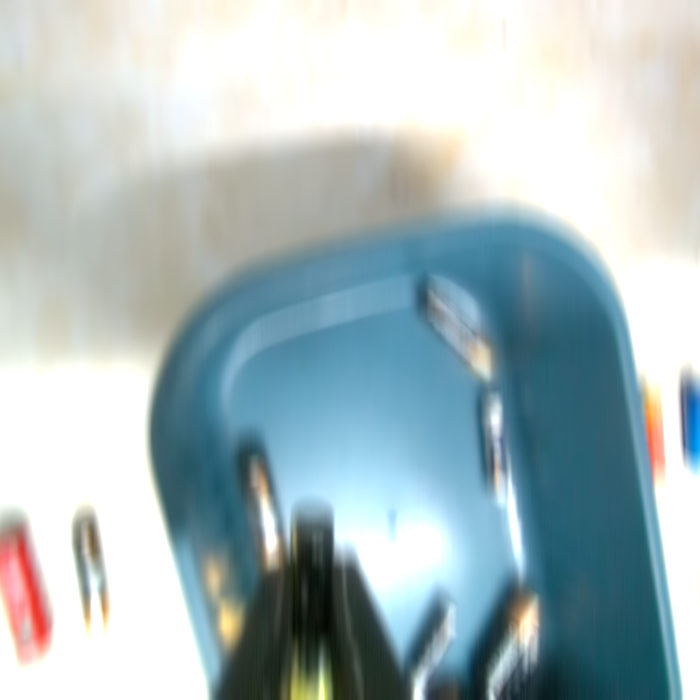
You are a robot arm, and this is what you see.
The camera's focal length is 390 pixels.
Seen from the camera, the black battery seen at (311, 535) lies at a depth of 83 mm.
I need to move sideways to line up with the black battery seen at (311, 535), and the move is 2 mm left.
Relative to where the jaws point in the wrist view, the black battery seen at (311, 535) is 17 mm up.
